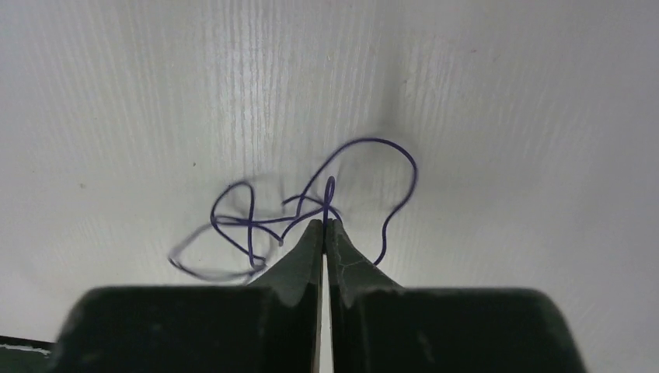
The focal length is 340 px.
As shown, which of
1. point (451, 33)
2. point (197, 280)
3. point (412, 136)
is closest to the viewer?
point (451, 33)

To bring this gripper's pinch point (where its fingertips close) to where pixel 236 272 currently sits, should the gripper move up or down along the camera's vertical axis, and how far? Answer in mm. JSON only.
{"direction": "down", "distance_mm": 35}

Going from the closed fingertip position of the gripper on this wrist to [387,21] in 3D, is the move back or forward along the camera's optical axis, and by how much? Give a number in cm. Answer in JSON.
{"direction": "back", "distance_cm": 1.8}

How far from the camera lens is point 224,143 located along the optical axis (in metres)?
0.164

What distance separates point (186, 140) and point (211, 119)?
19mm

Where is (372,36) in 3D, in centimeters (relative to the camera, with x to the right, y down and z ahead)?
(1.8, -6.1, 13.4)

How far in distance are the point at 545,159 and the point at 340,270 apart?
12.1 centimetres

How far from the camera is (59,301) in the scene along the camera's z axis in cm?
23.7

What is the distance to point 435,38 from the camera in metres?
0.132

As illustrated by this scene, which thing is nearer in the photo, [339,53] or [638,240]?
[339,53]

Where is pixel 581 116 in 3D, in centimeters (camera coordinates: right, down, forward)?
(10.8, -3.0, 14.1)

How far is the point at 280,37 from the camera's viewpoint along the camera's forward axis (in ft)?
0.453

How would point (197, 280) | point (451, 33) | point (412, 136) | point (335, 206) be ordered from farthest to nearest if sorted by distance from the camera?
point (197, 280) → point (335, 206) → point (412, 136) → point (451, 33)

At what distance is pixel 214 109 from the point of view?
0.156 metres

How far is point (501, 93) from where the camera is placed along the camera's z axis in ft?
0.459

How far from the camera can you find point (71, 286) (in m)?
0.227

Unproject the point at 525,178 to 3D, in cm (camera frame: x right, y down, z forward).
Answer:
(9.3, -0.4, 15.8)

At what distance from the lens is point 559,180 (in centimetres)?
15.6

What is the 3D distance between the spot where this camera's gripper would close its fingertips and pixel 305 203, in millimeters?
30

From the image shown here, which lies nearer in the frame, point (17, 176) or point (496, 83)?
point (496, 83)

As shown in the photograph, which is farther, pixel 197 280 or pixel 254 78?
pixel 197 280

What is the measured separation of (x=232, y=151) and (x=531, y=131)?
13.8 centimetres

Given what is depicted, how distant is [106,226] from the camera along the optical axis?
0.648 feet

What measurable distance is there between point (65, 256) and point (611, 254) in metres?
0.318

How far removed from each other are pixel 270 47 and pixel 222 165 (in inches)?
2.49

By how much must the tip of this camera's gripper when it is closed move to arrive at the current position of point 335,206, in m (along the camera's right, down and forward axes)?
(0.005, -0.007, 0.026)

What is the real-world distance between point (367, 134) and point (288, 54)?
0.160 feet
